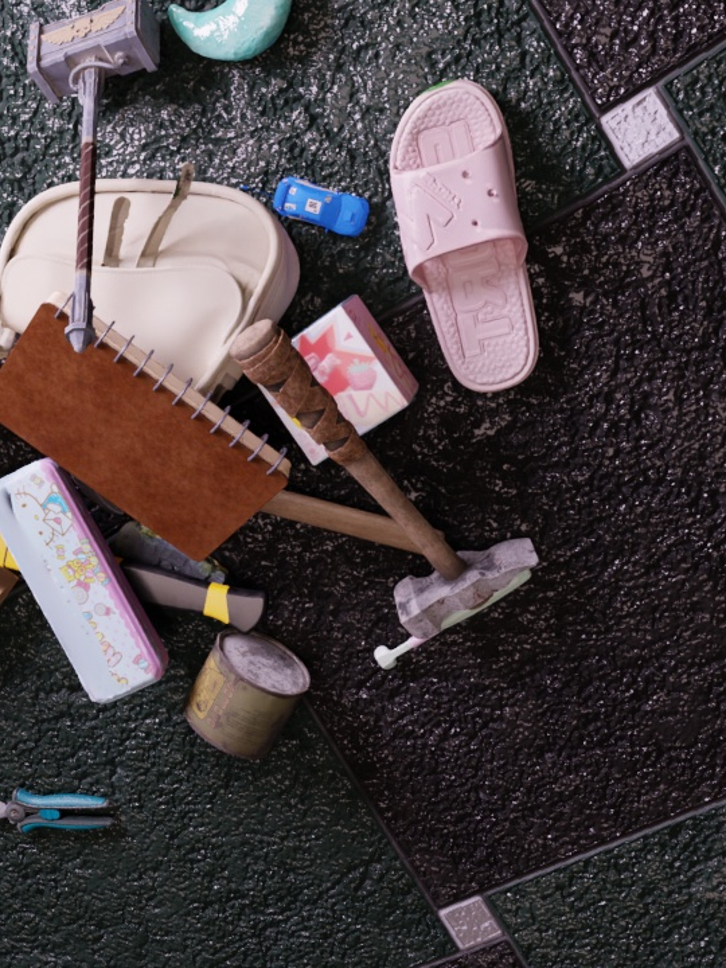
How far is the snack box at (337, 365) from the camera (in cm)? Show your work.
Opposite edges: (279, 416), (390, 342)
Actual size ≈ 10.7 cm
Apparent size = √((390 − 279)² + (416 − 342)²) = 133 px
Focal length ≈ 1230 px
Distance = focal length × actual size / apparent size = 1230 × 10.7 / 133 = 99.0 cm
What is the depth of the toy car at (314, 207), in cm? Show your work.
Opposite edges: (273, 192), (367, 221)
Actual size ≈ 7.6 cm
Apparent size = √((367 − 273)² + (221 − 192)²) = 98 px
Distance = focal length × actual size / apparent size = 1230 × 7.6 / 98 = 95.4 cm
